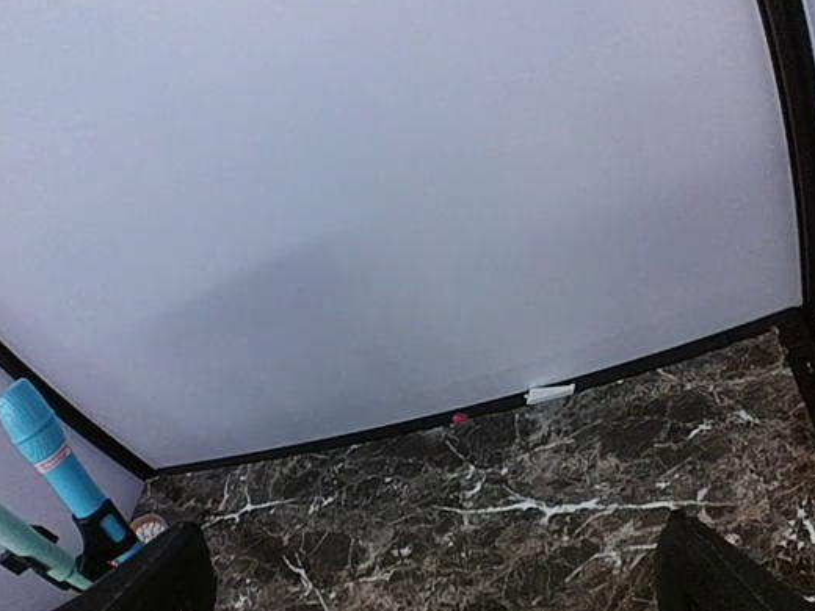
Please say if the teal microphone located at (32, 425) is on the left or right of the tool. Left
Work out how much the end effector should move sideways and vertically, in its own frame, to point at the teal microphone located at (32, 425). Left: 30.9 cm, down: 14.9 cm
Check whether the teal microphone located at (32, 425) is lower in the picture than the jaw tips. No
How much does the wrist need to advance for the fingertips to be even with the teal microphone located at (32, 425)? 18.2 cm
